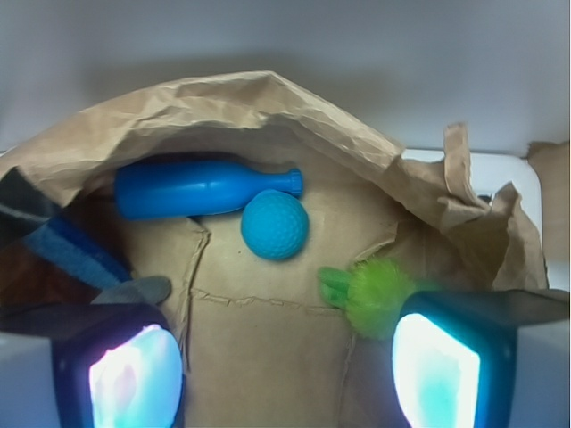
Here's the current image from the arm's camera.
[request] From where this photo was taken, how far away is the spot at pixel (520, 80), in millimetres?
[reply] about 124 millimetres
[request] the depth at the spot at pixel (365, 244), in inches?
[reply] about 8 inches
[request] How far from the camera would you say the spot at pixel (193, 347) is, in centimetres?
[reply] about 19 centimetres
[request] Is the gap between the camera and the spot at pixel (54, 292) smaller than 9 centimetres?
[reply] no
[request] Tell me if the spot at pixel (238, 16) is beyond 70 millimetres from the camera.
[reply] yes
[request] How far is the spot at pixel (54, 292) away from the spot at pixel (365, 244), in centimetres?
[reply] about 22 centimetres
